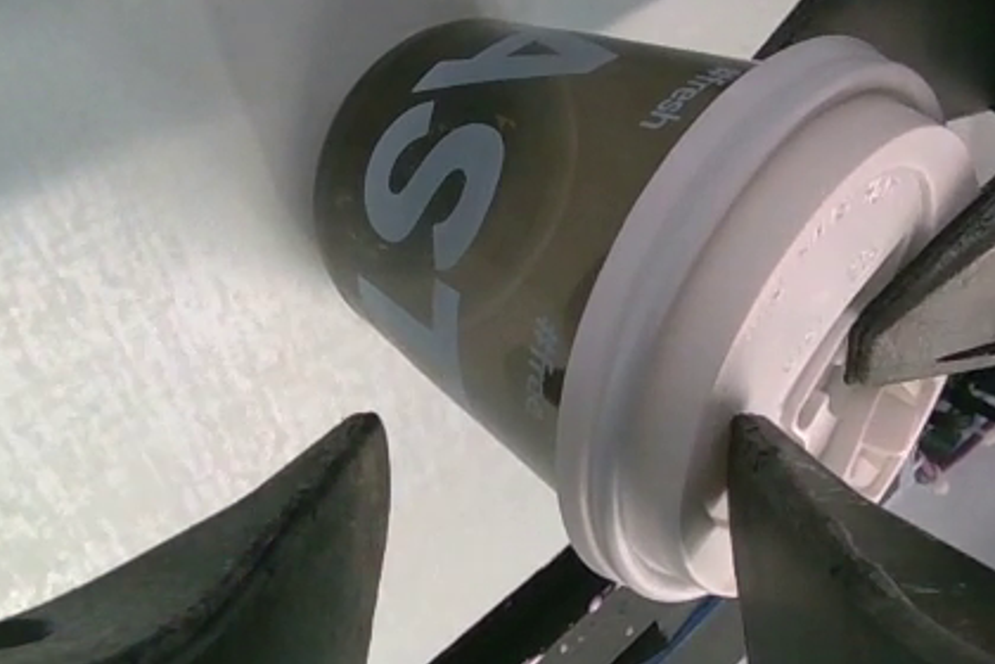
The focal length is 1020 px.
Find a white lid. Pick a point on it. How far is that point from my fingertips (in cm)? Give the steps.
Where the fingertips would meet: pixel (553, 434), depth ≈ 14.9 cm
White lid: pixel (813, 176), depth ≈ 12.7 cm
Ahead = object depth - fingertip depth = 12.7 - 14.9 = -2.2 cm
Right of the fingertips ≈ 3.3 cm
Down from the fingertips ≈ -3.5 cm
Total distance = √(ahead² + right² + down²) = √((-2.2)² + 3.3² + (-3.5)²) = 5.3 cm
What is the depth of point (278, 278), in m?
0.20
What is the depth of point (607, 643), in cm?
35.9
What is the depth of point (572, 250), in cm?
13.9
